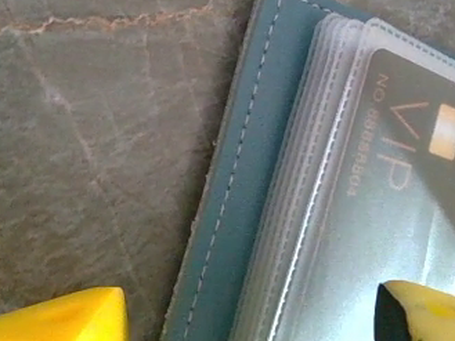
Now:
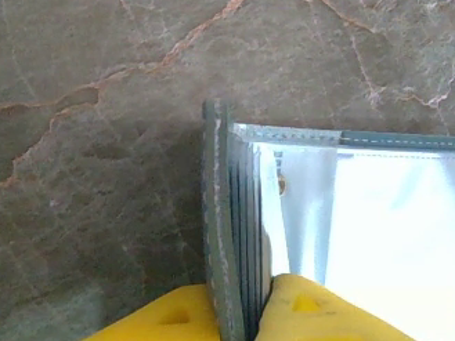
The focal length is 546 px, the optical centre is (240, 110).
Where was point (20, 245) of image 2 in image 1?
[202, 85]
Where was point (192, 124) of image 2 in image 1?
[383, 5]
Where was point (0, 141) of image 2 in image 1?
out of view
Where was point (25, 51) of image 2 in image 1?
out of view
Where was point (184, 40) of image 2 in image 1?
out of view
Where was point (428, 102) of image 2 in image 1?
out of view
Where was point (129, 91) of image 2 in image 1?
out of view
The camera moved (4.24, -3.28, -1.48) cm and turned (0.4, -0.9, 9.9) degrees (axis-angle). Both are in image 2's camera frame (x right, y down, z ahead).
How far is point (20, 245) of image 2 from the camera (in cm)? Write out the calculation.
Same point in image 1: (202, 85)
Lens distortion: small
Without the rotation = (202, 85) rotated by (-0.4, 0.9, -9.9) degrees = (207, 95)
Disparity in x = 207 - 20 = 187 px
Pixels from centre = 207 - 240 = -33 px
Depth = (focal length * move right - pixels from centre * move ahead) / disparity = (546 * 4.24 - (-33) * (-1.48)) / 187 = (2315.04 - 48.84) / 187 = 2266.2 / 187 = 12.1 cm
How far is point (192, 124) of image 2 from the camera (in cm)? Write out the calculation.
Same point in image 1: (383, 5)
Lens distortion: small
Without the rotation = (383, 5) rotated by (-0.4, 0.9, -9.9) degrees = (372, -15)
Disparity in x = 372 - 192 = 180 px
Pixels from centre = 372 - 240 = 132 px
Depth = (focal length * move right - pixels from centre * move ahead) / disparity = (546 * 4.24 - 132 * (-1.48)) / 180 = (2315.04 - (-195.36)) / 180 = 2510.4 / 180 = 13.9 cm
